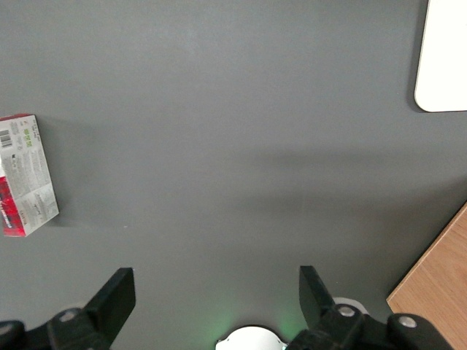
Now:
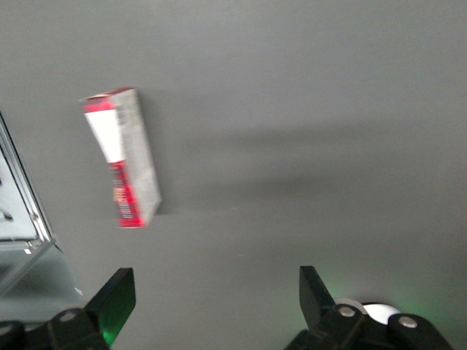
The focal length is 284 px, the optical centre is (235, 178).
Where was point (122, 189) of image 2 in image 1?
[1, 202]
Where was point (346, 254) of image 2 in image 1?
[227, 277]
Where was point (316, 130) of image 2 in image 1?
[190, 165]
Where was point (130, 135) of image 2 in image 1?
[18, 156]
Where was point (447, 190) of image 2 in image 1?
[309, 227]
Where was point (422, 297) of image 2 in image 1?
[298, 324]
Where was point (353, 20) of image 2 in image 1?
[215, 77]
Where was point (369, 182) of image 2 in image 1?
[240, 214]
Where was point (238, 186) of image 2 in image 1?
[126, 207]
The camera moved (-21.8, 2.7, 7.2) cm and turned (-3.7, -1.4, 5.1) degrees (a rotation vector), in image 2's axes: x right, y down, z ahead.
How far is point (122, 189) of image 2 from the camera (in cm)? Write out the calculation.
Same point in image 1: (1, 202)
Lens distortion: small
Corrected for the turn = (1, 202) rotated by (3.7, 1.4, -5.1) degrees = (16, 203)
Disparity in x = 16 − 122 = -106 px
Pixels from centre = 16 − 235 = -219 px
Depth = (focal length × move right − pixels from centre × move ahead) ÷ disparity = (284 × (-21.8) − (-219) × 7.2) ÷ (-106) = (-6191.2 − (-1576.8)) ÷ (-106) = -4614.4 ÷ (-106) = 43.5 cm
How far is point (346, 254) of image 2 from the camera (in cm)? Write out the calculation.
Same point in image 1: (227, 277)
Lens distortion: small
Corrected for the turn = (227, 277) rotated by (3.7, 1.4, -5.1) degrees = (242, 257)
Disparity in x = 242 − 346 = -104 px
Pixels from centre = 242 − 235 = 7 px
Depth = (focal length × move right − pixels from centre × move ahead) ÷ disparity = (284 × (-21.8) − 7 × 7.2) ÷ (-104) = (-6191.2 − 50.4) ÷ (-104) = -6241.6 ÷ (-104) = 60.0 cm
